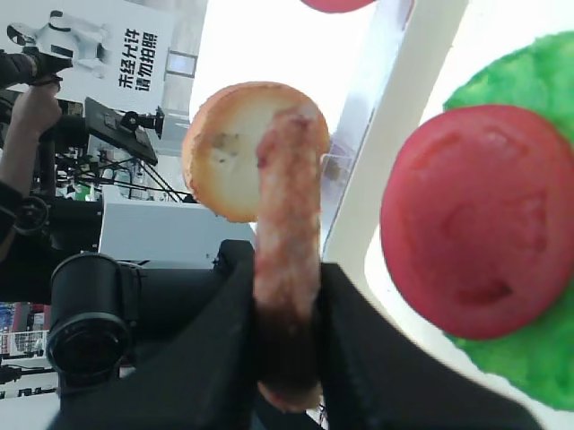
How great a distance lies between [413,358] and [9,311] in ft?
12.094

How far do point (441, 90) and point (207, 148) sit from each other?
133 millimetres

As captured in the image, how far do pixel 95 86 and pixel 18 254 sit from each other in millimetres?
2243

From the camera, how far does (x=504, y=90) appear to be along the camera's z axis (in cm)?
16.3

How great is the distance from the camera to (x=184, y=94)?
10.390 feet

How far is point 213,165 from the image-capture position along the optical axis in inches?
10.46

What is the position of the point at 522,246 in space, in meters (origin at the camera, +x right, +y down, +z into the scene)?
(0.075, 0.015, 0.141)

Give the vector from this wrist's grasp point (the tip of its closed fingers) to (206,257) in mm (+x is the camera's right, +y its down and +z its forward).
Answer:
(-187, 94, 869)

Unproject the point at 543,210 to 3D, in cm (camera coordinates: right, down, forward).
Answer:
(7.9, 0.3, 13.7)

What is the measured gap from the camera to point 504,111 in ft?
0.501

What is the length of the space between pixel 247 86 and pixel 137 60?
287.0cm

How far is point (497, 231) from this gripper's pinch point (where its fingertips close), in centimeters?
8.0

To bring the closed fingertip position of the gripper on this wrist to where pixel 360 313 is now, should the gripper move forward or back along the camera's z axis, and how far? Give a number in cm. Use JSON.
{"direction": "back", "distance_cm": 3.0}

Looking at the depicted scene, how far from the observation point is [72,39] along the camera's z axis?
265.2cm

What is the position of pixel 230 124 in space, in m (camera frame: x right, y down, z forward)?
(-0.035, -0.046, 0.260)

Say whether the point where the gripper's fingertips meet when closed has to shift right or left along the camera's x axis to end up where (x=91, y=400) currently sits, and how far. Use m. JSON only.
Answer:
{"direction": "left", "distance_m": 0.026}

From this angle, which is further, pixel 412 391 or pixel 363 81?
pixel 363 81

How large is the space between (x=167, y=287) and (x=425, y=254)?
0.939 ft

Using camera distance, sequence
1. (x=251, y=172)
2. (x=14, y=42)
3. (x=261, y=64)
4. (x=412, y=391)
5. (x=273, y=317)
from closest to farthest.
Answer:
(x=412, y=391), (x=273, y=317), (x=251, y=172), (x=261, y=64), (x=14, y=42)

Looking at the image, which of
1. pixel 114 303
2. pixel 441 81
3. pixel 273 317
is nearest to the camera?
pixel 273 317

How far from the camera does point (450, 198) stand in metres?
0.167

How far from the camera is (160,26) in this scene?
280.2 centimetres

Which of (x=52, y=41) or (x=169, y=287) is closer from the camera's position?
(x=169, y=287)

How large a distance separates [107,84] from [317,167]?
306.3cm

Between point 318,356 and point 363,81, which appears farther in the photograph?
point 363,81

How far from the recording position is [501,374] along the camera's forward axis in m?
0.151

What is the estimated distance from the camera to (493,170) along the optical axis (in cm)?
15.2
